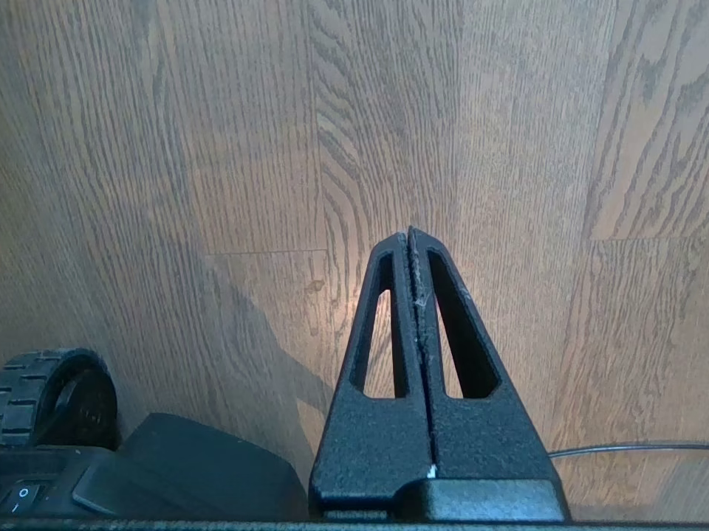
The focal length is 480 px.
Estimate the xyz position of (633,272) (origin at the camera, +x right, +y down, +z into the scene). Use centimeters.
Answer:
(28.1, 0.7, 46.7)

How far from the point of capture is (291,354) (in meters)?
0.52

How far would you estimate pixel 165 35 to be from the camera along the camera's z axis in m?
0.40

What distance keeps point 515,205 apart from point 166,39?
1.114 ft

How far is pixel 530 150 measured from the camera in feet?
1.39

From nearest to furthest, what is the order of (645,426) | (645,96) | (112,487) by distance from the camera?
(112,487), (645,96), (645,426)

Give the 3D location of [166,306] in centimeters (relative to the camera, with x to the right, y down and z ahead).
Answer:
(-19.8, 4.4, 50.6)

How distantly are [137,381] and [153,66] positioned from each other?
1.119ft

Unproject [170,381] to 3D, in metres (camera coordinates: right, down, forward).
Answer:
(-0.210, 0.133, 0.545)

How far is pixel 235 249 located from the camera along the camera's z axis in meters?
0.48

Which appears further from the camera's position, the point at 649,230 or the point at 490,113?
the point at 649,230

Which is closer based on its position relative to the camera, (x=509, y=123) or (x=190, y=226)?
(x=509, y=123)

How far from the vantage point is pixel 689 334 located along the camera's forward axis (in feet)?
1.63

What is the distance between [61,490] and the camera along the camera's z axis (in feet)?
1.10

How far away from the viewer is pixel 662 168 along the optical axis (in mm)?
427

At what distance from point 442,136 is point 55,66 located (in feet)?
1.11

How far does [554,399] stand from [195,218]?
1.428ft

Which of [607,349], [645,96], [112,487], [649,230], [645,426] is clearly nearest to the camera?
[112,487]

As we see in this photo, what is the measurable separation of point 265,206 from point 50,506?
284 millimetres

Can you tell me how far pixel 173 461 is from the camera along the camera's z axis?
0.47 m

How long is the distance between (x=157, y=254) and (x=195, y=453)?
20.7 centimetres

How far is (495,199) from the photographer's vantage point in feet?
1.46

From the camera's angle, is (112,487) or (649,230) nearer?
(112,487)
